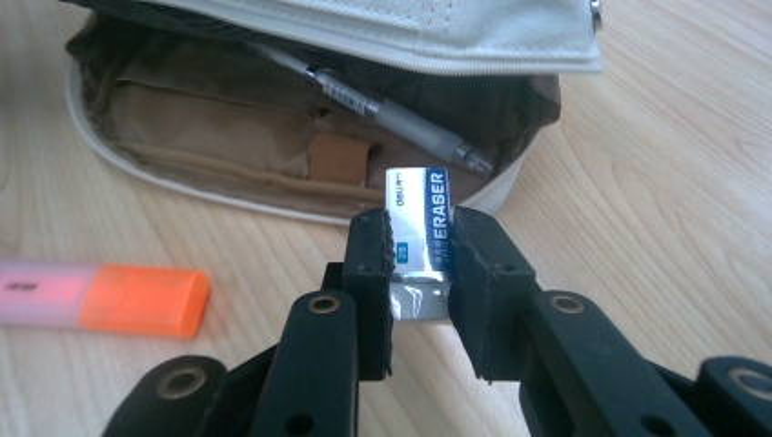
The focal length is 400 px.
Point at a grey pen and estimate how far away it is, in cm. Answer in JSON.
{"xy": [396, 117], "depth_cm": 16.6}
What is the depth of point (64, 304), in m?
0.142
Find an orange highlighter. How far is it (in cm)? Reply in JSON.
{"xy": [130, 299], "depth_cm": 14.1}
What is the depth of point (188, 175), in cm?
17.4
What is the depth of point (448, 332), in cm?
14.3
